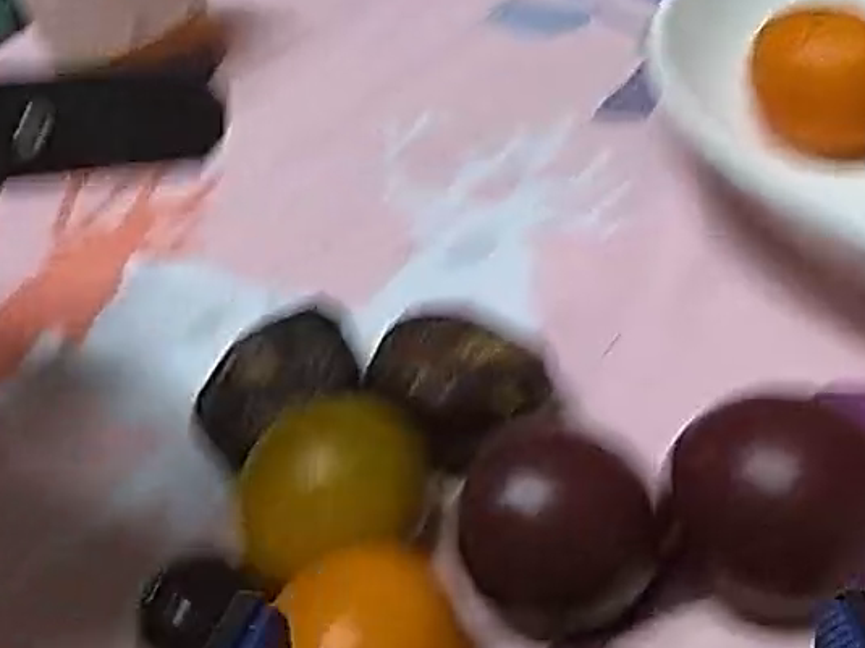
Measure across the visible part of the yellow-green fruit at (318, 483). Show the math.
Real size ≈ 3.8 cm
Opposite edges: (237, 510), (424, 450)
Size in pixels = √((424 − 237)² + (510 − 450)²) = 196 px
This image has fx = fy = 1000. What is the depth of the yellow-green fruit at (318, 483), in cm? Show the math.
Depth = focal length × real size ÷ size in pixels = 1000 × 3.8 ÷ 196 = 19.4 cm
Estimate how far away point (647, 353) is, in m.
0.23
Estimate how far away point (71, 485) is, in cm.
22.7
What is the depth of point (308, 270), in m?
0.28
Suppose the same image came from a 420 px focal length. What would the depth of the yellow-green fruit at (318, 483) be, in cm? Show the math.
Depth = focal length × real size ÷ size in pixels = 420 × 3.8 ÷ 196 = 8.1 cm
